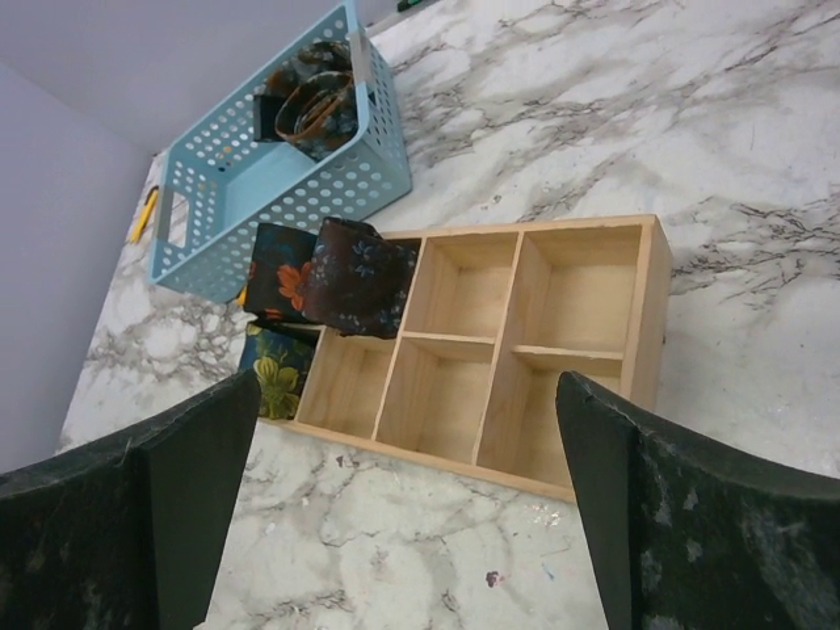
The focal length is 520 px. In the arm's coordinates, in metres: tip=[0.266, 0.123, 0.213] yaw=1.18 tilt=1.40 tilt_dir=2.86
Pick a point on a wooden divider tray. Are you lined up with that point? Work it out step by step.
Wooden divider tray: at (515, 305)
Where the gripper would land, going straight down: (606, 487)
Gap right in the image ≈ -0.022 m
Gap up in the image ≈ 0.103 m
Image right, in the arm's axes = (cos(yaw), sin(yaw)) = (cos(1.18), sin(1.18)) = (0.381, 0.925)
Image up, in the arm's axes = (-sin(yaw), cos(yaw)) = (-0.925, 0.381)
Move = gap right × image right + gap up × image up = -0.022 × (0.381, 0.925) + 0.103 × (-0.925, 0.381) = (-0.104, 0.019) m
Target = tip + move = (0.266, 0.123) + (-0.104, 0.019) = (0.162, 0.142) m
Distance to move = √((-0.104)² + 0.019²) = 0.106 m
Lined up (within 0.02 m)? 0.106 ≥ 0.02, so no
